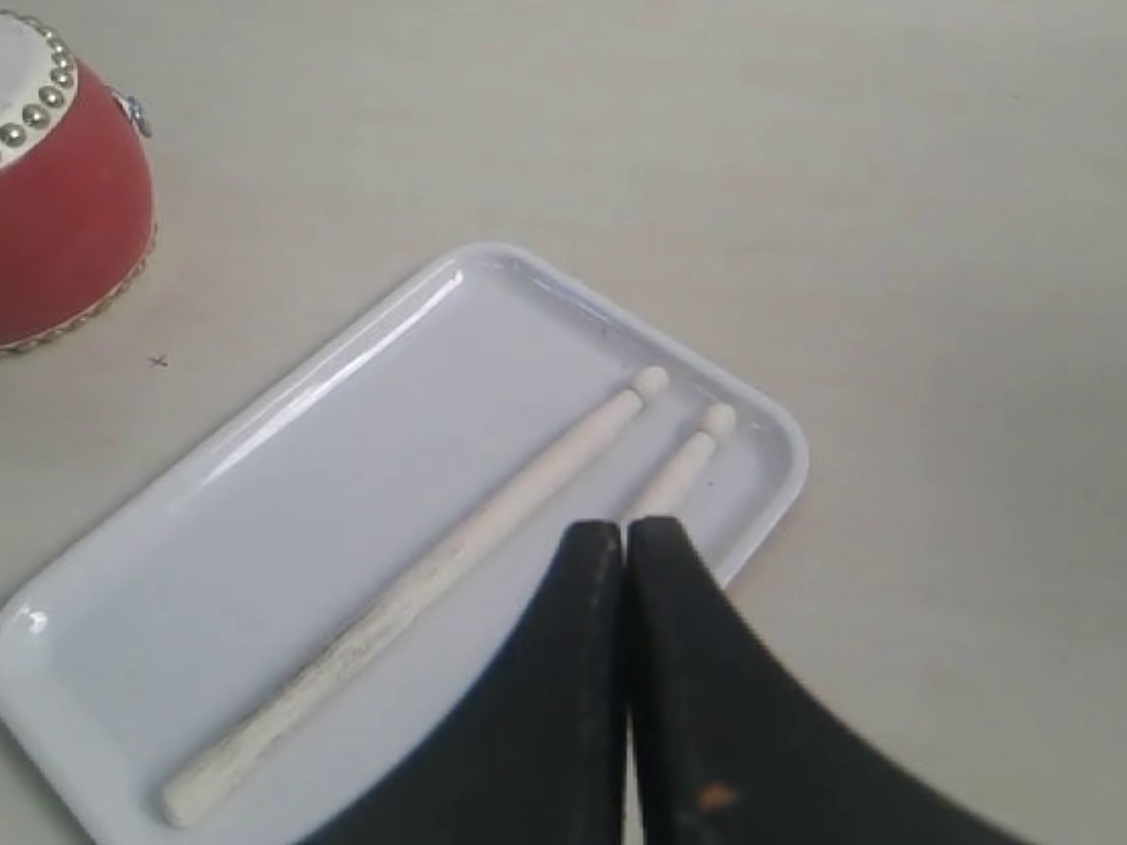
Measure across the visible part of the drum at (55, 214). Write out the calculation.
Real span ≈ 12.8 cm
Opposite edges: (55, 33), (55, 337)
Span in pixels = 337 - 33 = 304 px
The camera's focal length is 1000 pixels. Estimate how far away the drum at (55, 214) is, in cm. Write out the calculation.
Distance = focal length · real span / span in pixels = 1000 · 12.8 / 304 = 42.1 cm
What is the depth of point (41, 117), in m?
0.394
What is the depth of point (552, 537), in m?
0.372
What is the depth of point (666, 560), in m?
0.103
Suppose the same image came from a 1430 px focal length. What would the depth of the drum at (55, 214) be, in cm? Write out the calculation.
Distance = focal length · real span / span in pixels = 1430 · 12.8 / 304 = 60.2 cm
